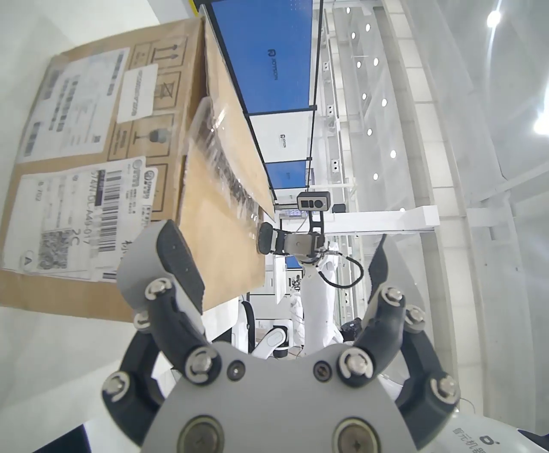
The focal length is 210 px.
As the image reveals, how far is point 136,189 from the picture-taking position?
0.130 meters

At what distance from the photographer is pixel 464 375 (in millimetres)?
3846

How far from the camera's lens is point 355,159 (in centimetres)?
758.5

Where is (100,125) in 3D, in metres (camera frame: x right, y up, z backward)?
(-0.134, 0.075, -0.143)

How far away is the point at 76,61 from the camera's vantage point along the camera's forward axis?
0.530 feet

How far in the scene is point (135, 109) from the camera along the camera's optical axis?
0.143 metres

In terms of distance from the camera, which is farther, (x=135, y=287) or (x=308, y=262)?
(x=308, y=262)

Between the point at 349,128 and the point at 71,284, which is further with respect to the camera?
the point at 349,128

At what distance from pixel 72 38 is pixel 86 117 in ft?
0.482

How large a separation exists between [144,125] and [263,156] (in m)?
4.233

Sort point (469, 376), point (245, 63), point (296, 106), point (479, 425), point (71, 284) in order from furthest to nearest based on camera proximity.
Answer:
point (469, 376) > point (296, 106) > point (245, 63) > point (479, 425) > point (71, 284)

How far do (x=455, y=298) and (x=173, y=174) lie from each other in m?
5.870

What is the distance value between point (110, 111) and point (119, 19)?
0.241 metres

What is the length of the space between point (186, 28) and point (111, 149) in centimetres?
11.4

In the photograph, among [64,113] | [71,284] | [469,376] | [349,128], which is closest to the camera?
[71,284]

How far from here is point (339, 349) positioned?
62 millimetres

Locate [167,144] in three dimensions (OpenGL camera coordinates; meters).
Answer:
(-0.076, 0.055, -0.135)

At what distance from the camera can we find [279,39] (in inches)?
80.71

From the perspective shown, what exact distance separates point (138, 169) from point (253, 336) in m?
2.184

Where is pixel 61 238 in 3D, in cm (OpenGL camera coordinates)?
(-14.7, -0.8, -12.9)

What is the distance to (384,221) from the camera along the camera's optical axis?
5973 millimetres

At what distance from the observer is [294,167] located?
4.584m

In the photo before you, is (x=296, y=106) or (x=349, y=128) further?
(x=349, y=128)
